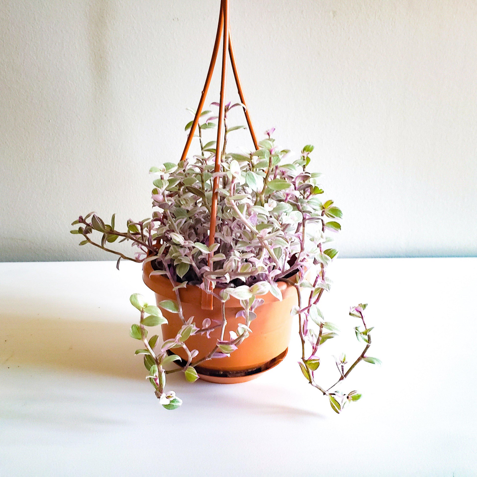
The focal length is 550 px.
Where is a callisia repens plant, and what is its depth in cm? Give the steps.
Pixel: (240, 253)
Opposite edges: (161, 165), (357, 398)
Apparent span = sqrt((357 - 161)**2 + (398 - 165)**2) = 304 px
Physical span ~ 25.4 cm
Depth = focal length * physical span / apparent span = 550 * 25.4 / 304 = 46.0 cm
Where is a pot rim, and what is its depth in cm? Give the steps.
Pixel: (197, 291)
Opposite edges: (144, 281), (295, 293)
Apparent span = sqrt((295 - 144)**2 + (293 - 281)**2) = 151 px
Physical span ~ 12.4 cm
Depth = focal length * physical span / apparent span = 550 * 12.4 / 151 = 45.2 cm
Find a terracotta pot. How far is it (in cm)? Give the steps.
Pixel: (250, 349)
Opposite edges: (144, 282), (287, 349)
Apparent span = sqrt((287 - 144)**2 + (349 - 282)**2) = 158 px
Physical span ~ 13.4 cm
Depth = focal length * physical span / apparent span = 550 * 13.4 / 158 = 46.6 cm
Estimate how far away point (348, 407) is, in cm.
46.0
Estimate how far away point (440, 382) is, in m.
0.489
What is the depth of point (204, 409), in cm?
45.4
